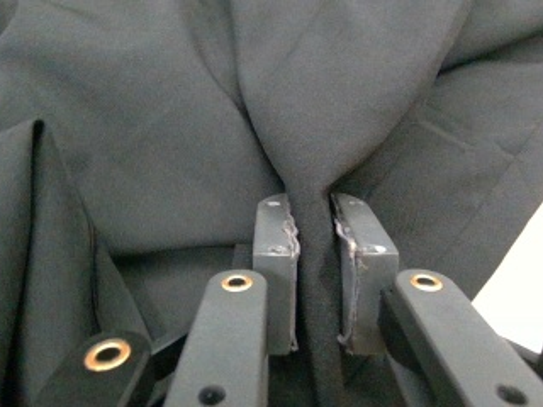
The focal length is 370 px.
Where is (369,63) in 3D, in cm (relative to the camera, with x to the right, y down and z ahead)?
(2.9, -4.2, 11.0)

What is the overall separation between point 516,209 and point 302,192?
65 mm

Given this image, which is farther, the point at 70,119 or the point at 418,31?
the point at 70,119

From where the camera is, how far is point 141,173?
134 millimetres

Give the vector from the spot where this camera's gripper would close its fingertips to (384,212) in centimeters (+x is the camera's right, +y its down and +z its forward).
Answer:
(2.5, -0.3, 0.4)

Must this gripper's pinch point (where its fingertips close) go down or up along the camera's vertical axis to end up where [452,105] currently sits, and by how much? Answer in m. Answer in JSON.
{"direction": "up", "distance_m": 0.043}

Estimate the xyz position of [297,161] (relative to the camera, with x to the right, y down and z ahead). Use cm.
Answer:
(0.8, -1.2, 10.8)

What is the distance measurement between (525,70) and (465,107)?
0.122 ft

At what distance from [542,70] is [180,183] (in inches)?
5.96

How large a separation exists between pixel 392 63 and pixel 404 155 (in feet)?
0.117

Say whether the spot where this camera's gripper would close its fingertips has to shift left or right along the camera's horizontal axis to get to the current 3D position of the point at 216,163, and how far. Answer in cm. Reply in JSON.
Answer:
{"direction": "left", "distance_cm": 3.1}

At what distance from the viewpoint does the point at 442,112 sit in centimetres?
13.6

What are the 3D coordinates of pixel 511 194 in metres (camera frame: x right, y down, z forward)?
(0.074, -0.003, 0.111)

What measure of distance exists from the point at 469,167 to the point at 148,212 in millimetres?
108

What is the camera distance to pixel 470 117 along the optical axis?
13.4cm

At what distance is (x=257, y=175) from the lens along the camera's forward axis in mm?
126

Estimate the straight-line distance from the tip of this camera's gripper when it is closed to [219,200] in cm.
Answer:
3.2

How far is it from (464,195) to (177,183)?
3.75 inches

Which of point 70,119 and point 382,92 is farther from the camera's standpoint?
point 70,119

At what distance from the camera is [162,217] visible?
12.5cm

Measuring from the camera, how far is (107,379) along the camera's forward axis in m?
0.049

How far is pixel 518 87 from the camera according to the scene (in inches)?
5.65

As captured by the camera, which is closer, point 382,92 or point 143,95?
point 382,92

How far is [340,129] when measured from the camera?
11.1cm

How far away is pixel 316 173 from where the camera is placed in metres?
0.106
